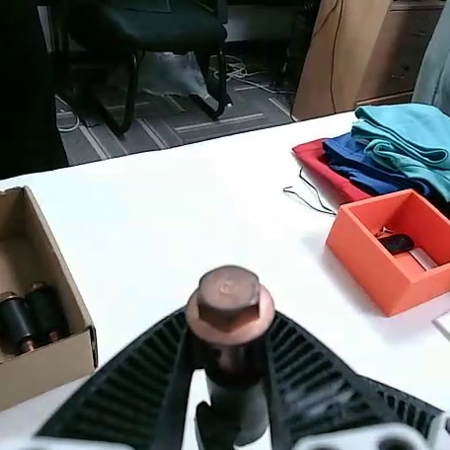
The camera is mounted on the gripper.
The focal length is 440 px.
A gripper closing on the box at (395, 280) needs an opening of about 12 centimetres.
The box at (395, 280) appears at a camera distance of 38 centimetres.
